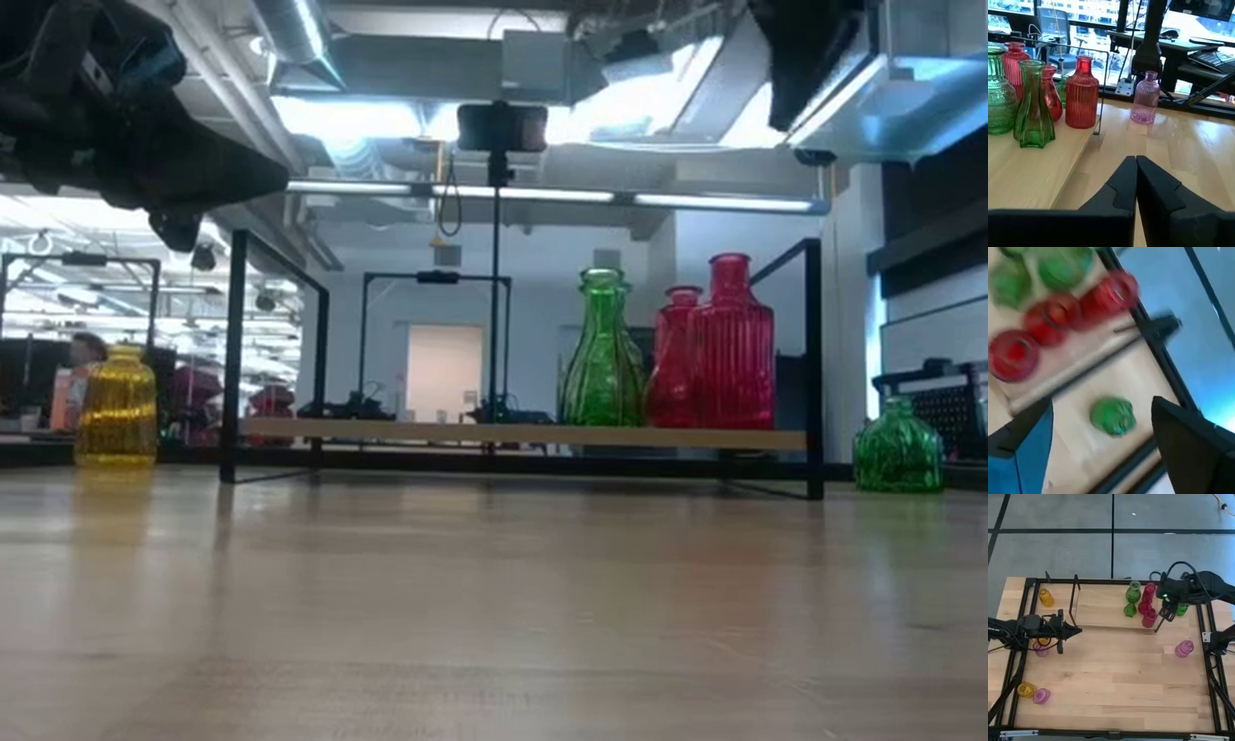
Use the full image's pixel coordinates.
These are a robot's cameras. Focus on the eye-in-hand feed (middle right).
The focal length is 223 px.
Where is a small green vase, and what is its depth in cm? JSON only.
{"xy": [1111, 416], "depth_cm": 36.6}
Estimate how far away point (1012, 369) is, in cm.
29.7
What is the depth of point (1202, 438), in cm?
6.7
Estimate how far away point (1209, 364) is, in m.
1.24
